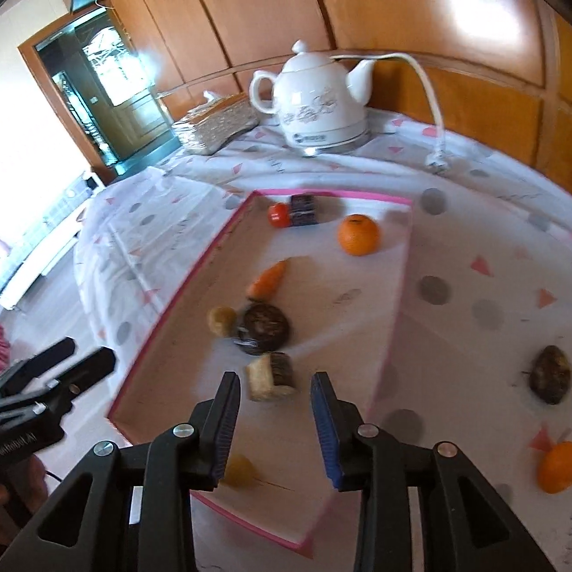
| greater camera distance (the pink-rimmed tray at <175, 304>, the small yellow fruit at <239, 471>) | pink-rimmed tray |
| the small brown block at <272, 376> physical width (millimeters) | 32 |
| direct distance the small brown block at <272, 376>–the small yellow fruit at <239, 471> (millimeters) | 75 |
| distance from camera to the small brown block at <272, 376> (millimeters) | 173 |
